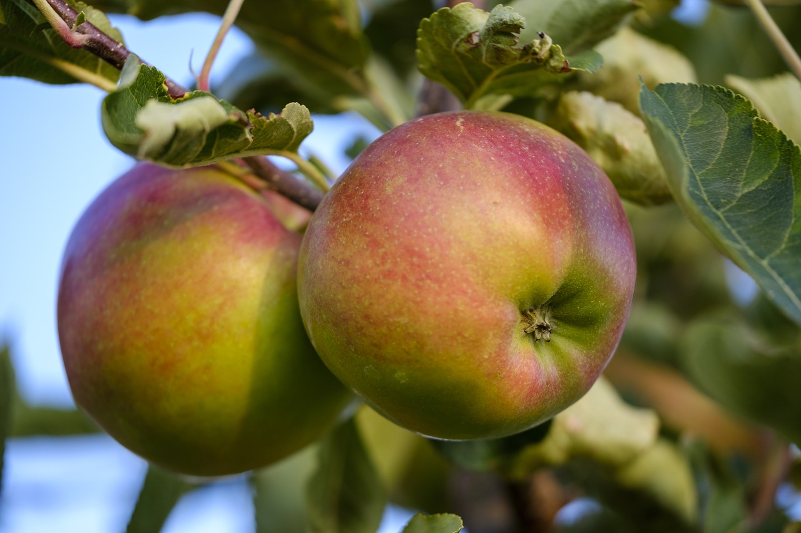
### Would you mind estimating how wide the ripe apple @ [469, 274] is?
7.9 cm

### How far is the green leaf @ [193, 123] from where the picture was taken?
25.8 cm

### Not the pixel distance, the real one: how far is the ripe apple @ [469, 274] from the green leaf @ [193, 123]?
6.9 cm

